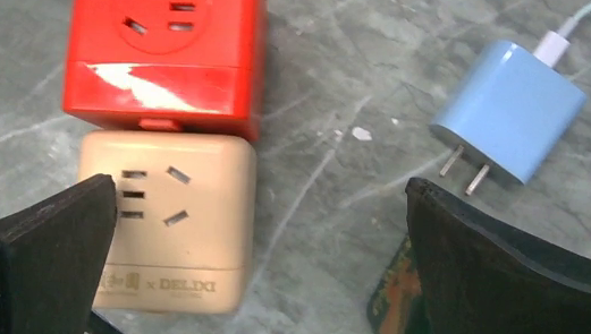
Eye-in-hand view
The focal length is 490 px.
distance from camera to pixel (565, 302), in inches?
2.7
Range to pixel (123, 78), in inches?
5.7
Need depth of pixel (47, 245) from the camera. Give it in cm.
10.4
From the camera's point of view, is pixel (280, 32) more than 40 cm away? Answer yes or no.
no
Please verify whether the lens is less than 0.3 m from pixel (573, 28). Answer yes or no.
yes
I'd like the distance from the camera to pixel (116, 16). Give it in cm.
14.7
